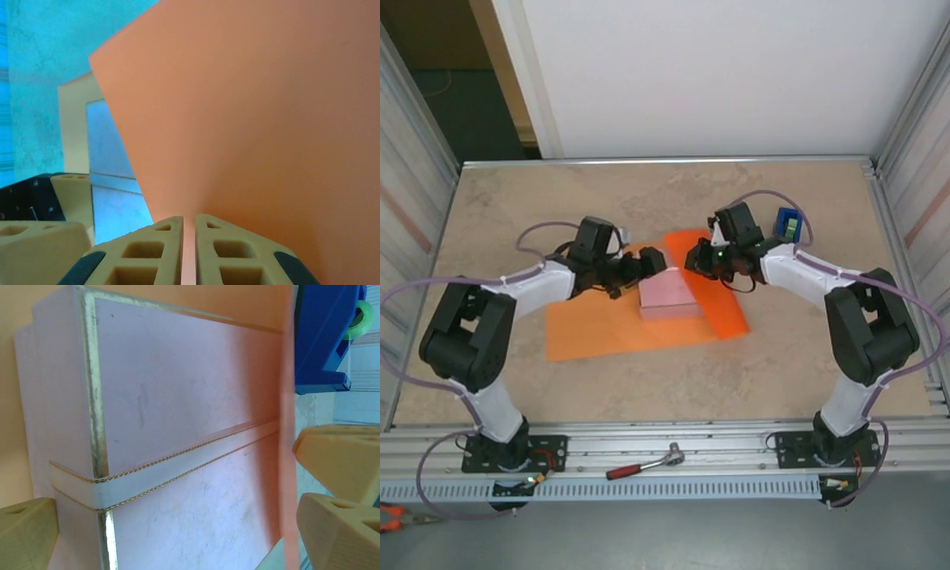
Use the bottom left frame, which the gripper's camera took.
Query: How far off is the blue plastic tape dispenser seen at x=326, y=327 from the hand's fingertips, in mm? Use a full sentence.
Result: The Euclidean distance from the gripper fingertips to the blue plastic tape dispenser seen at x=326, y=327 is 317 mm.
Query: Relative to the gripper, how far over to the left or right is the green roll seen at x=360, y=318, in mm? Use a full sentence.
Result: I need to move sideways to line up with the green roll seen at x=360, y=318, and the move is 227 mm right.
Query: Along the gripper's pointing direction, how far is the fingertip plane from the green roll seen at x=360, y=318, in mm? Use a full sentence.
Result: Along where the gripper points, the separation between its tips and the green roll seen at x=360, y=318 is 256 mm.
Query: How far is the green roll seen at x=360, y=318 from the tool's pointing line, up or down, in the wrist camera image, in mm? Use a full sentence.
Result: In the gripper's own frame, the green roll seen at x=360, y=318's up/down displacement from the approach line is 46 mm up.
